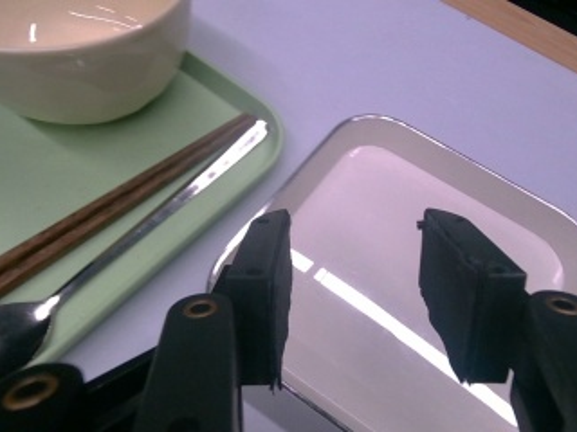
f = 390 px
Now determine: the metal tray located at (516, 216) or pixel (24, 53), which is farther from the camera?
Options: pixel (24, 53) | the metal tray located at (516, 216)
the metal tray located at (516, 216)

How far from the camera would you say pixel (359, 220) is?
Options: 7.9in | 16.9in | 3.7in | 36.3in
7.9in

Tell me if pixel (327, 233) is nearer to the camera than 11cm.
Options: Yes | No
No

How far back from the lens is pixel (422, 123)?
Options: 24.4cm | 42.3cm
24.4cm

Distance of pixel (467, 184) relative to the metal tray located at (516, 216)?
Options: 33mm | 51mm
33mm

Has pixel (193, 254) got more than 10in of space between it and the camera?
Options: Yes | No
No

